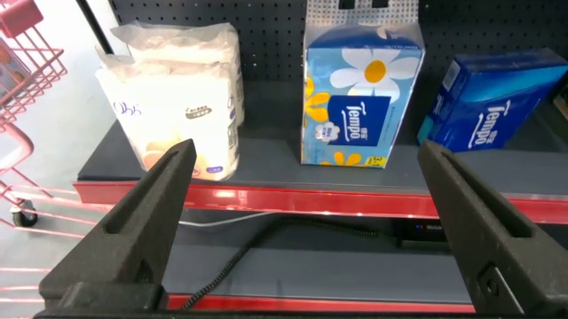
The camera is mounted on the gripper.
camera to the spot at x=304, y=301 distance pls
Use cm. The spot at x=304, y=301 sits about 70.8 cm away.
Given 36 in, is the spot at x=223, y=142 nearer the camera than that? Yes.
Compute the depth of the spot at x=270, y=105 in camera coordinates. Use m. Close to 0.570 m.
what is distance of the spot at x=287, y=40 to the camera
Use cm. The camera is 56.4 cm from the spot at x=287, y=40.
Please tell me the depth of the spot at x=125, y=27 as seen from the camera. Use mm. Looks like 418 mm.
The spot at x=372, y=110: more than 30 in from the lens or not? No.
